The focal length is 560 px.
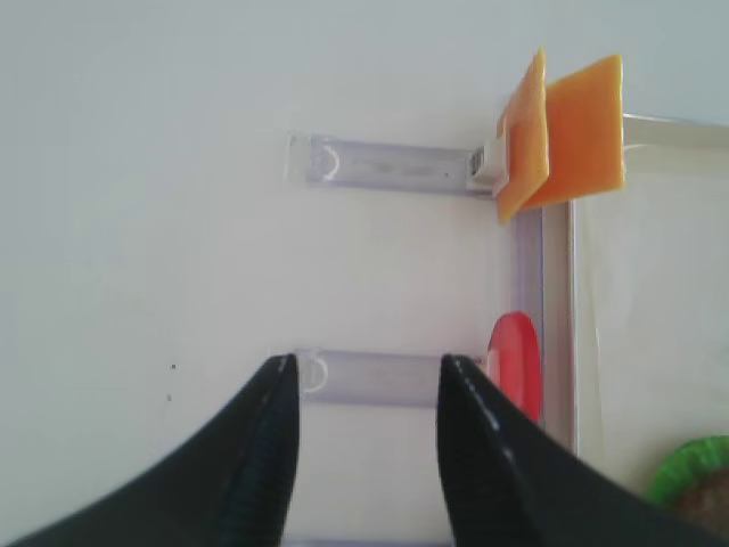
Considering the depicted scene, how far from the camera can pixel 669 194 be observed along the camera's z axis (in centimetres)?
42.1

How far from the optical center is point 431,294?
395 mm

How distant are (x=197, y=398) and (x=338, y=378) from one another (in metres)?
0.093

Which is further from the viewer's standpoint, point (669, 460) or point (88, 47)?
point (88, 47)

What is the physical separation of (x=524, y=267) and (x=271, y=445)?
0.338 meters

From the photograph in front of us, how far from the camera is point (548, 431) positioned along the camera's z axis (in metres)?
0.378

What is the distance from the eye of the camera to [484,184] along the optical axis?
1.338 ft

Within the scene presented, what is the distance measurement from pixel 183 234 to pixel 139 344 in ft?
0.262

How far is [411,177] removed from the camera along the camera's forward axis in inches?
16.27

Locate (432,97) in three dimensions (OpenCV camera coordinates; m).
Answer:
(0.051, -0.117, 0.429)

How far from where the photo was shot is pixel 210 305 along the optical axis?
1.253 ft

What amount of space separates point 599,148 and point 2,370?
401 mm

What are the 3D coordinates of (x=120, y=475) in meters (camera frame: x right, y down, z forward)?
(-0.154, 0.142, 0.354)

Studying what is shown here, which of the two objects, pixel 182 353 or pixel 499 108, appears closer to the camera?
pixel 182 353

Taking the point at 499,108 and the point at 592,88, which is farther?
the point at 499,108

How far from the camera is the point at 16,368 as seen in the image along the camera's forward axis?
1.193 ft

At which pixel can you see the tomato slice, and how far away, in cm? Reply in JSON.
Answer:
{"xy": [516, 362], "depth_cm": 31.5}

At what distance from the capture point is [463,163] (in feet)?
1.370
